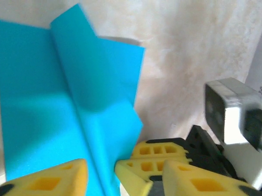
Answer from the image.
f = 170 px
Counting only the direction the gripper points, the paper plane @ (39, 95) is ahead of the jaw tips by 0.016 meters.
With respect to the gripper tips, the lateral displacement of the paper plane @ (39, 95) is 0.046 meters to the left.
